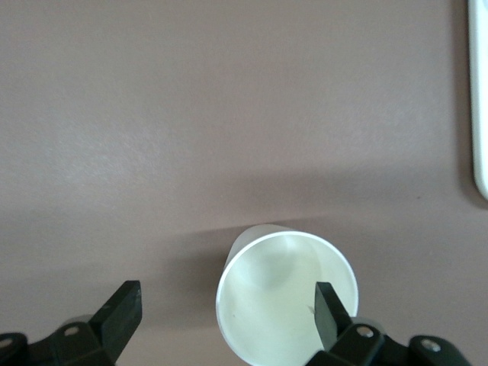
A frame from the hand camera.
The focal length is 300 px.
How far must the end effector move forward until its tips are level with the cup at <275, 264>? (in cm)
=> 7.4 cm
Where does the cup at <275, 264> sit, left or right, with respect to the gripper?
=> right
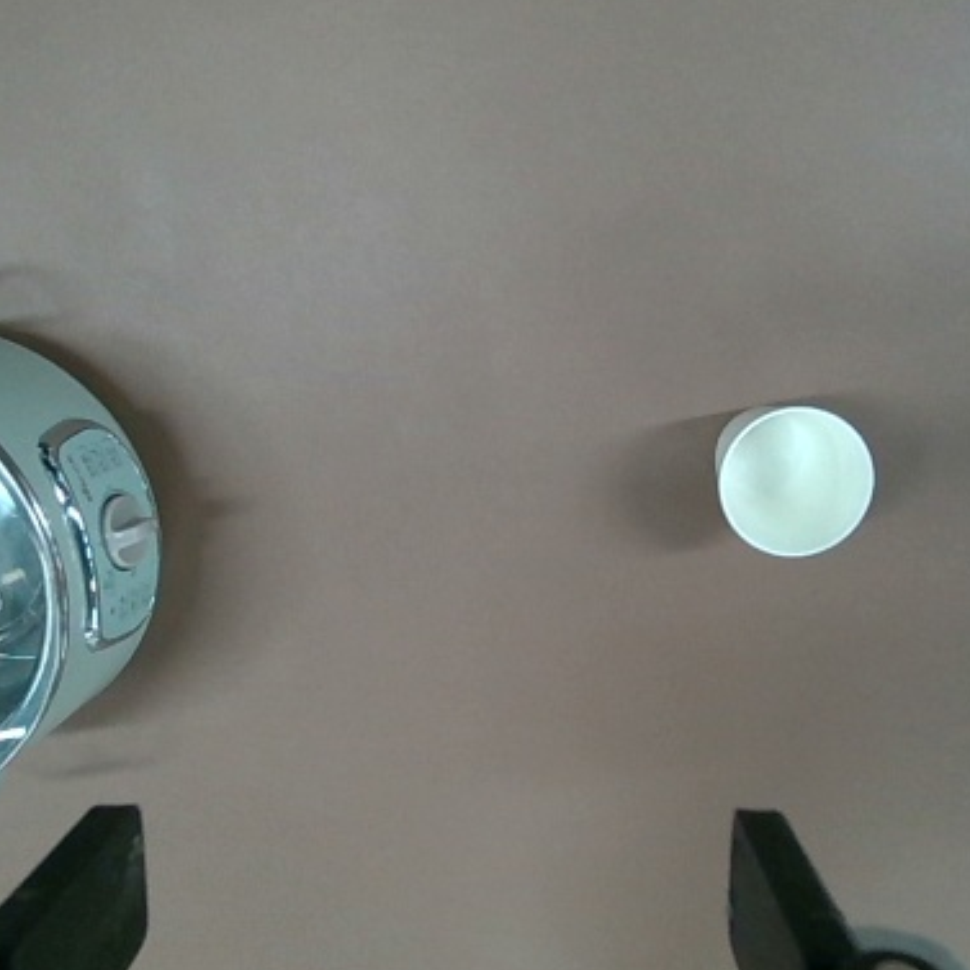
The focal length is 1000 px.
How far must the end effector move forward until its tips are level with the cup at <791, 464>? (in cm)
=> 34.5 cm
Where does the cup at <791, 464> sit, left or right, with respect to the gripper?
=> right
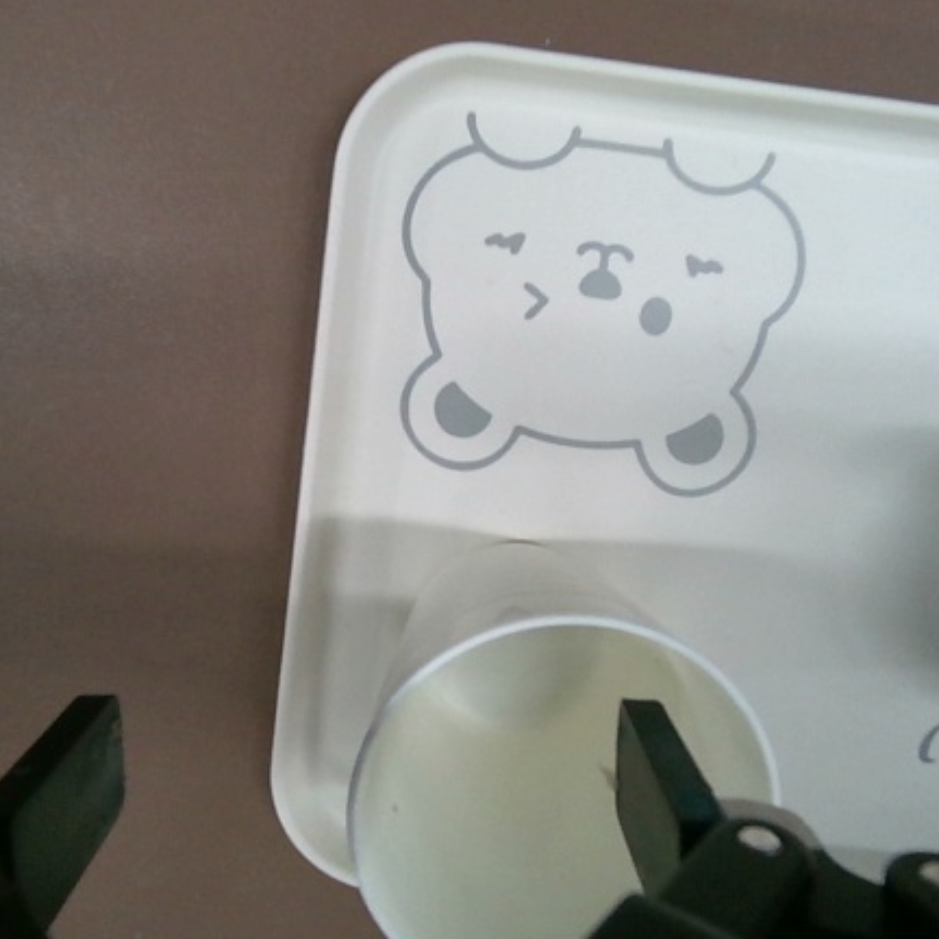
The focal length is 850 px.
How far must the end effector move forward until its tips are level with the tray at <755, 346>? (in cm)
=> 6.2 cm
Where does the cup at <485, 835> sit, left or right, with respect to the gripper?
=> right
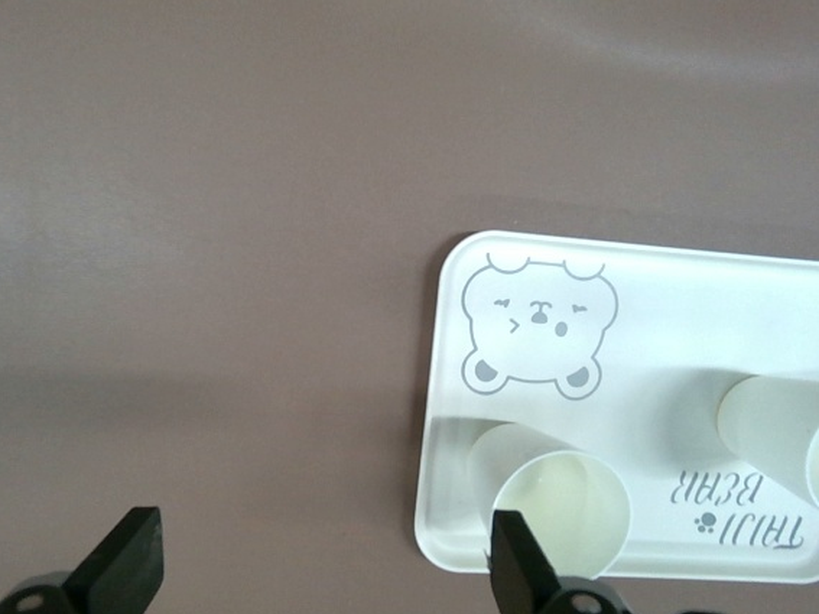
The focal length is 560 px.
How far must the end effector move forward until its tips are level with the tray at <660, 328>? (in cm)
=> 20.7 cm
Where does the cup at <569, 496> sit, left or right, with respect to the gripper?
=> right
